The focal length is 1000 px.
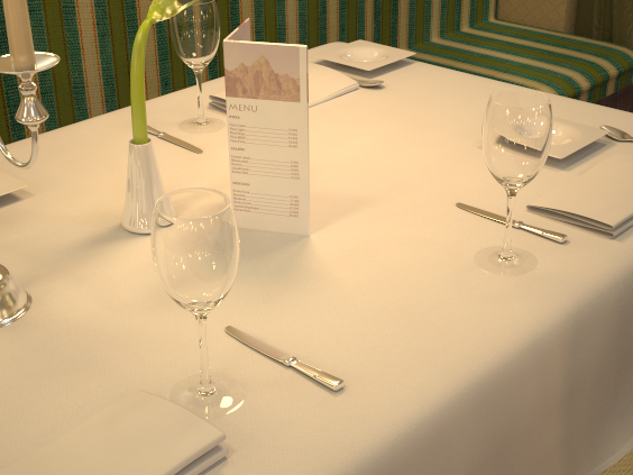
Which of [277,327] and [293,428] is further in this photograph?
[277,327]

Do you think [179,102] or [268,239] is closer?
[268,239]

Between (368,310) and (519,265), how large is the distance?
0.75ft

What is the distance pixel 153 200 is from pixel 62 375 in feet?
1.19

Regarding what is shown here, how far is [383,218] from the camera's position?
1452mm

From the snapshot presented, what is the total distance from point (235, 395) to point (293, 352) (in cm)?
10

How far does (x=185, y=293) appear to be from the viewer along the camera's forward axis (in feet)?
3.18

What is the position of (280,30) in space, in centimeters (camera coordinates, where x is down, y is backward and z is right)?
(-65, -312, -11)

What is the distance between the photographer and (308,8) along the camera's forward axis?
10.4ft

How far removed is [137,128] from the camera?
1366mm

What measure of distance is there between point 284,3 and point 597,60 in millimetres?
1176

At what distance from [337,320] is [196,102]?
0.84 m

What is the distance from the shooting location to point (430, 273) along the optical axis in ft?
4.28

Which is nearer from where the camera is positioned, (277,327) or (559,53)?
(277,327)

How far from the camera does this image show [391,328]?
3.89ft

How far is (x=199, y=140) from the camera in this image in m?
1.73

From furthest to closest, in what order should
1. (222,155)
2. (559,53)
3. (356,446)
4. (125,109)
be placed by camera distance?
(559,53)
(125,109)
(222,155)
(356,446)

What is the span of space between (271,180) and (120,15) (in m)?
1.45

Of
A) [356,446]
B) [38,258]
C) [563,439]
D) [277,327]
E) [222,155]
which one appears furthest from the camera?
[222,155]

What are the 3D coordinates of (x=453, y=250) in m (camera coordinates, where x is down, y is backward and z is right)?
(0.02, -1.36, 0.19)

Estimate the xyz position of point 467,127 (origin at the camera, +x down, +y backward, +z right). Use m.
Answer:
(-0.20, -1.78, 0.27)

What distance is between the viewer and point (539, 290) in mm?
1264

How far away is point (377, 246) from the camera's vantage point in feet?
4.51
